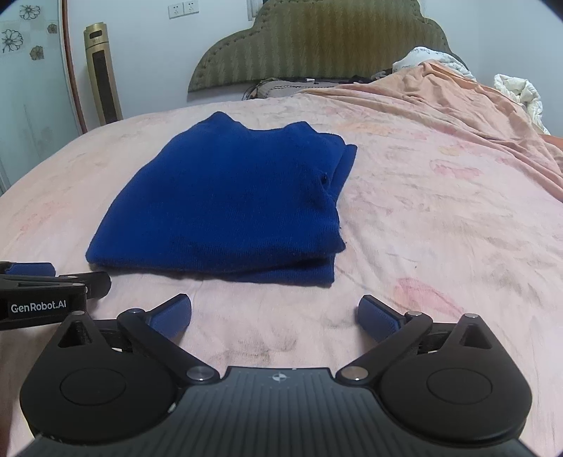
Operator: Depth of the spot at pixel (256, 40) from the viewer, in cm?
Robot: Around 114.1 cm
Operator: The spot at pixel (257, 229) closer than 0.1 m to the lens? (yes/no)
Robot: No
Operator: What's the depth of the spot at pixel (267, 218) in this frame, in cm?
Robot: Around 18.3 cm
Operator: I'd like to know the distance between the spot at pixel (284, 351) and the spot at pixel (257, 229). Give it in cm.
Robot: Around 8.1 cm
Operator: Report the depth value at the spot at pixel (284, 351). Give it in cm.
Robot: Around 12.9 cm
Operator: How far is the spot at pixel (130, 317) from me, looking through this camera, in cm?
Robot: Around 8.0 cm
